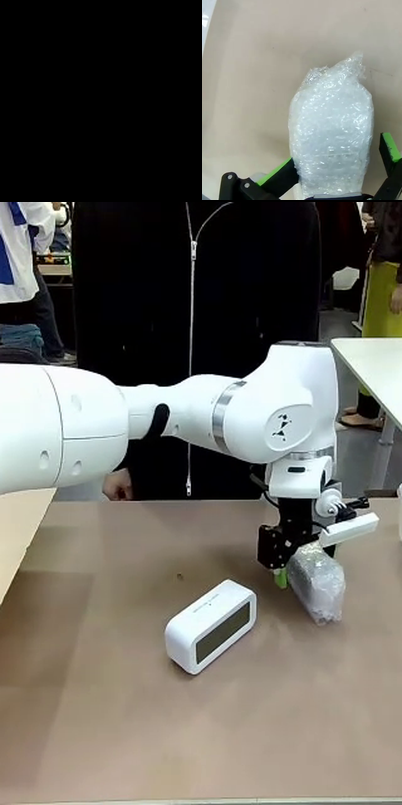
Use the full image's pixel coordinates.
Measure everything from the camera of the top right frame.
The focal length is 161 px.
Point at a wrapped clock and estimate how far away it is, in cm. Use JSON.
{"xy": [333, 107], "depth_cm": 10.9}
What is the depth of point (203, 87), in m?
0.180
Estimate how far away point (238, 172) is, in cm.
20.7
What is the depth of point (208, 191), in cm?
23.5
